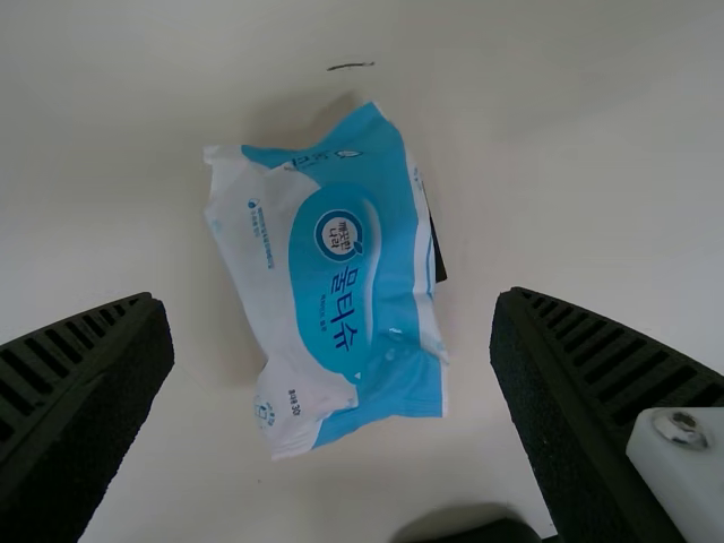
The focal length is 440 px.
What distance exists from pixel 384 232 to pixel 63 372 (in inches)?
4.36

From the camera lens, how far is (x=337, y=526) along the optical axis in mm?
242

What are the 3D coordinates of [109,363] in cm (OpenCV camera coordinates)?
(-5.1, 2.0, 8.8)

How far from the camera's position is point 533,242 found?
0.226 meters

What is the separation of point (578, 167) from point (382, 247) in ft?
0.401

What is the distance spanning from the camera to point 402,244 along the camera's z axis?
17.5 centimetres

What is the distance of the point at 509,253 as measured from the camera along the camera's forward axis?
0.226 m

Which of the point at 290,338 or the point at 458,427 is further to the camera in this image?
the point at 458,427

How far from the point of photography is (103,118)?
0.209 metres

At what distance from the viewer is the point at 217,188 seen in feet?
0.544

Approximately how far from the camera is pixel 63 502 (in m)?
0.072

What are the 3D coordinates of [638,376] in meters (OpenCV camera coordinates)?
(0.051, 0.021, 0.080)

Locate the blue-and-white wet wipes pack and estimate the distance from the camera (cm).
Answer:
(322, 294), 16.1 cm

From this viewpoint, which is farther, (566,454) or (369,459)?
(369,459)

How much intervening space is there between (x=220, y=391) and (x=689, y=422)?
0.689 feet

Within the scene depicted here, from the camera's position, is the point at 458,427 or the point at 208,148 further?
the point at 458,427

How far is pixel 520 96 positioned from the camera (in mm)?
216

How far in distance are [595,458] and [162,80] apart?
22.5cm
